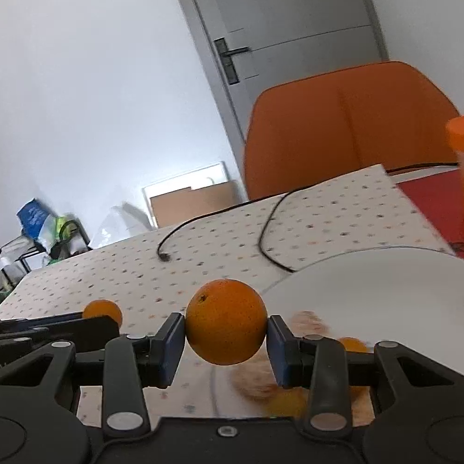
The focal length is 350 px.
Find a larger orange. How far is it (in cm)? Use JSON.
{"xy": [226, 314], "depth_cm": 12.4}
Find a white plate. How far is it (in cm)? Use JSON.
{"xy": [430, 301], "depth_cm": 22.0}
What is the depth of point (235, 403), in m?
0.190
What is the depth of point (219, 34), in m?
1.387
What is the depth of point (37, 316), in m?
0.442
